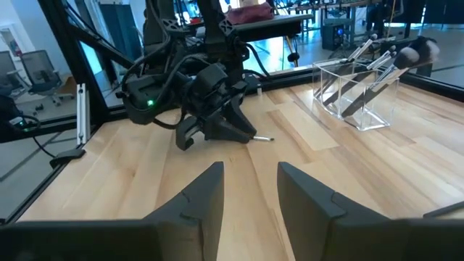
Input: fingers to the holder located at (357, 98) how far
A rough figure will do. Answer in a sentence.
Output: Distance from the claw tips to the holder located at (357, 98) is estimated at 14 in.
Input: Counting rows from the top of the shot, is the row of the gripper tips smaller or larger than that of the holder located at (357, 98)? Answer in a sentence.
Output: The row number is larger for the gripper tips.
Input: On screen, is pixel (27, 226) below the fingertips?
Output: Yes.
